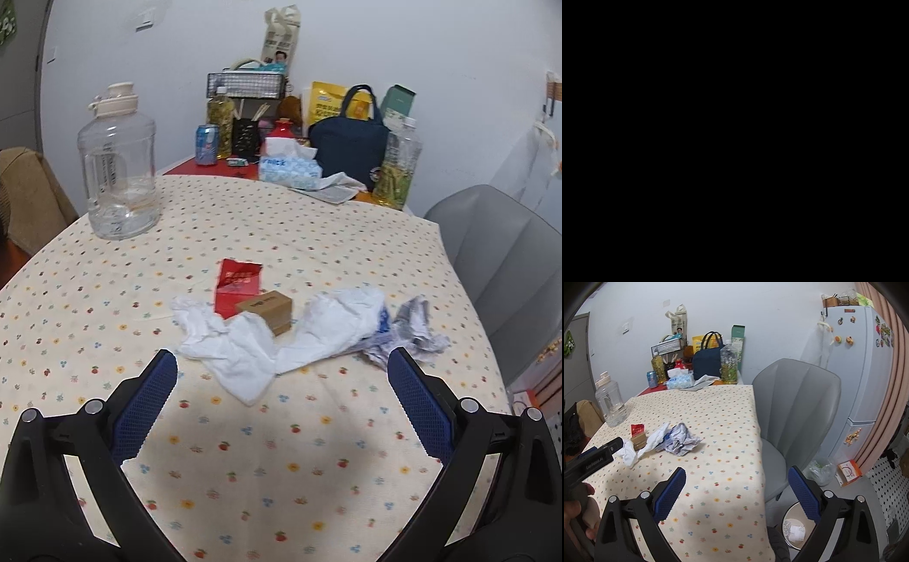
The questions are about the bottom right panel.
In camera coordinates, the grey chair near (797,403) has a depth of 0.555 meters.
From the trash bin near (797,529) to point (760,385) it is 0.820 meters.
Between the grey chair near (797,403) and point (816,427), the distance is 0.180 meters.
From the lens, point (741,400) is about 0.496 meters away.
From where the picture was taken, point (692,484) is about 0.223 meters away.
